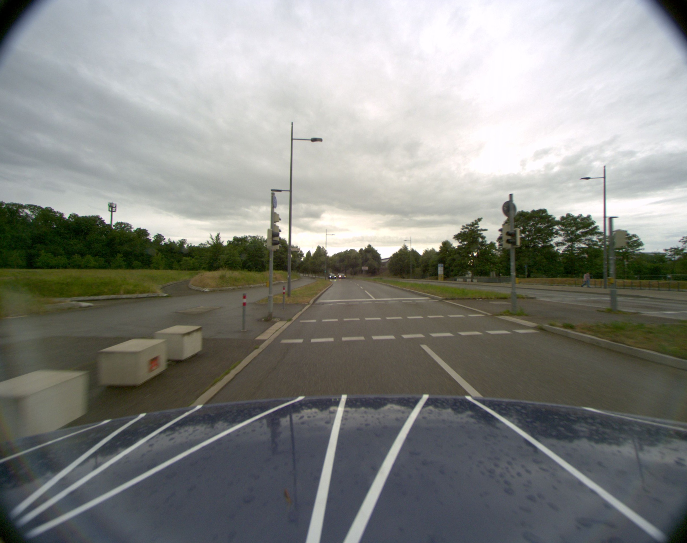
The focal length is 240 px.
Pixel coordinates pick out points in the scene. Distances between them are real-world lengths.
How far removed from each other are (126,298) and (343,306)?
11.1 m

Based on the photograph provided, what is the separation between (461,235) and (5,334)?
4928 centimetres

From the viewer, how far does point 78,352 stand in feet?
15.8

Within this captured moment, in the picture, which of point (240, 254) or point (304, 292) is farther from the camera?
point (240, 254)

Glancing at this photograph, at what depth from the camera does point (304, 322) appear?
8.20 m

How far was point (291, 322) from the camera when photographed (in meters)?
8.09

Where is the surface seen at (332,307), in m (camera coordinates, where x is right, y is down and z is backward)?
(-0.57, 1.60, -11.45)

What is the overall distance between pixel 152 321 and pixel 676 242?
75.1 m

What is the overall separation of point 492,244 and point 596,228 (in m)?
17.9

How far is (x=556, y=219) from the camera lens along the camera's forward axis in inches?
1746

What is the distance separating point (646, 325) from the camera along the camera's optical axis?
24.5 ft

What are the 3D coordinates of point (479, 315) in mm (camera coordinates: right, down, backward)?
(5226, 1586, -9359)

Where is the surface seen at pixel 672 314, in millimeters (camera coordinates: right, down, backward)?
(12872, 1560, -9493)

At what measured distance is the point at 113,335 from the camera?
19.7ft

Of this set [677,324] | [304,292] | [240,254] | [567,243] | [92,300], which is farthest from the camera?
[240,254]

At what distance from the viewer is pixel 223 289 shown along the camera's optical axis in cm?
1809

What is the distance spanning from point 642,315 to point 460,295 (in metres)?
7.43

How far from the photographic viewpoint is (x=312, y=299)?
44.8 ft

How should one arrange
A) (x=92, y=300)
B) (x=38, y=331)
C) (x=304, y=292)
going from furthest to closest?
(x=304, y=292) → (x=92, y=300) → (x=38, y=331)

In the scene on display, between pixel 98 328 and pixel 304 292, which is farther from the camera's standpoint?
pixel 304 292

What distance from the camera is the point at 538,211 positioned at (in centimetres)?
4684

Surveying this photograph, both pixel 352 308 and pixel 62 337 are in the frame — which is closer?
pixel 62 337

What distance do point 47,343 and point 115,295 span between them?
8773 mm
